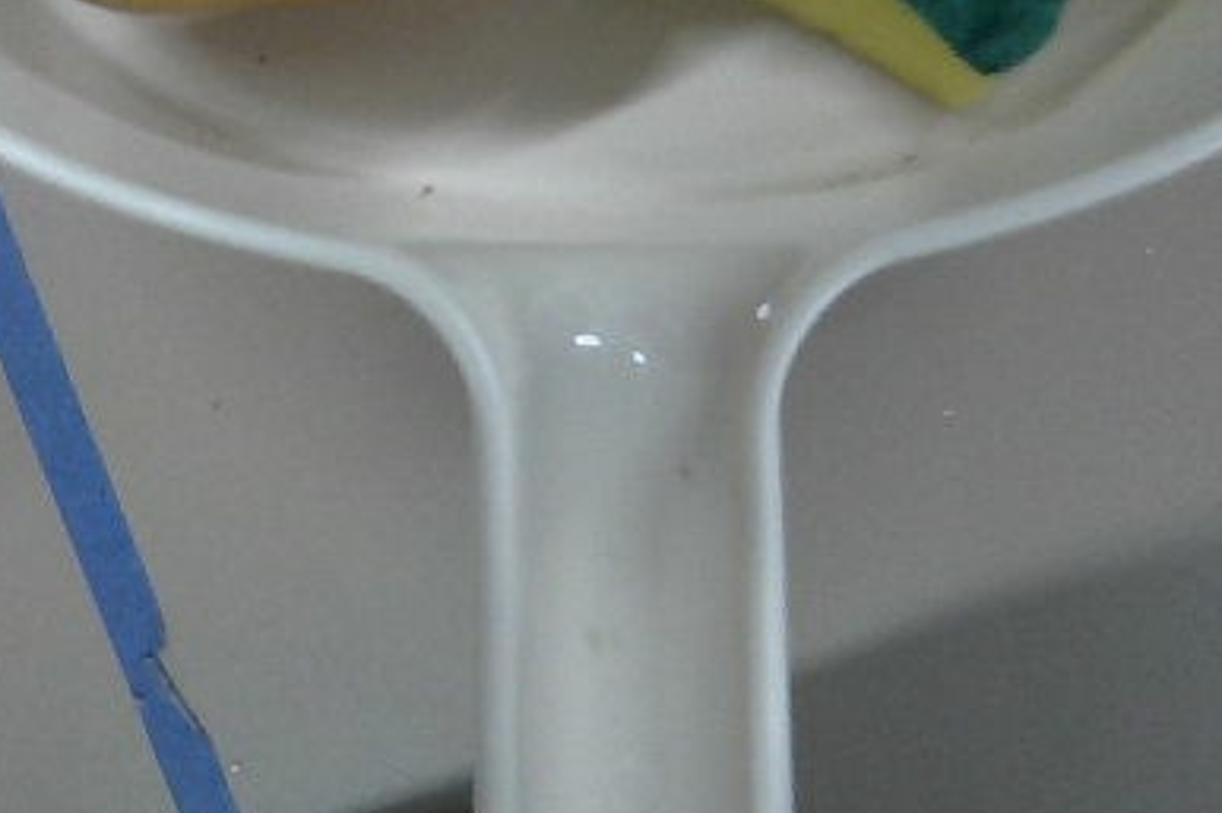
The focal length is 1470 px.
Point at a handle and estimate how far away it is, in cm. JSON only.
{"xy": [634, 776], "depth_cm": 13.8}
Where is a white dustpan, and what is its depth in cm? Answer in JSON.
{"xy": [622, 178], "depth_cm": 19.0}
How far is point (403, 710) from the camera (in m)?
0.252
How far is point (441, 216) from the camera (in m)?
0.189
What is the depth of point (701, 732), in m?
0.138
